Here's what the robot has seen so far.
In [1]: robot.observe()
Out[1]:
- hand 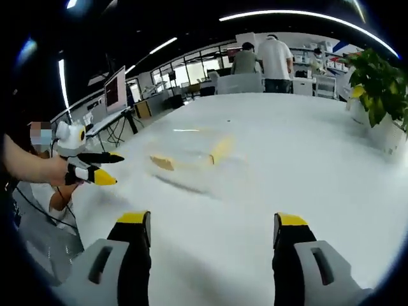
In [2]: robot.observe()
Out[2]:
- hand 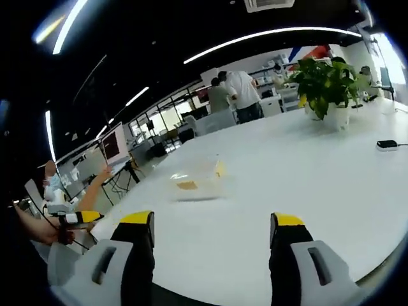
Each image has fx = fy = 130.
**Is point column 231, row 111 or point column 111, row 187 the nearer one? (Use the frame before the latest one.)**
point column 111, row 187

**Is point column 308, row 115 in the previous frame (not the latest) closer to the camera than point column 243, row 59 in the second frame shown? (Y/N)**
Y.

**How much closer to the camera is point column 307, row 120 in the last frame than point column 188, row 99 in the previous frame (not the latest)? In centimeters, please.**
438.1

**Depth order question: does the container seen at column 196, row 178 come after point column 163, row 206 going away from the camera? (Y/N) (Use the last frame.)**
N.

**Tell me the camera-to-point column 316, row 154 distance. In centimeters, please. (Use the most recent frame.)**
33.7

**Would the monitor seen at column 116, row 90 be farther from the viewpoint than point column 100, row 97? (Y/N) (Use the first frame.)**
N.

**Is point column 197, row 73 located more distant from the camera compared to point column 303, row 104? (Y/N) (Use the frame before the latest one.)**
Y.

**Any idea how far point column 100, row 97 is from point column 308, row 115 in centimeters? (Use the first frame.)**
584.8

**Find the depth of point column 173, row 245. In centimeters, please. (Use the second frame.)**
25.2

